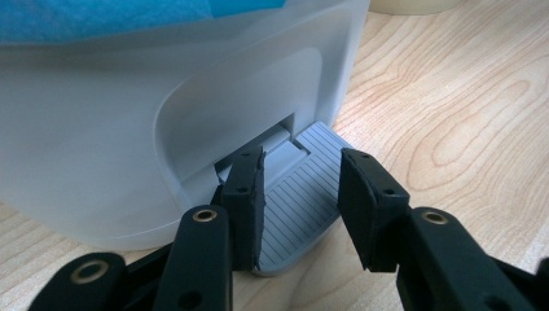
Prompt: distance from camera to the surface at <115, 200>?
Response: Roughly 0.067 m

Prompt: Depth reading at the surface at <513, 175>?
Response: Roughly 0.134 m

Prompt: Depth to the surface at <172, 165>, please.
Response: Roughly 0.070 m

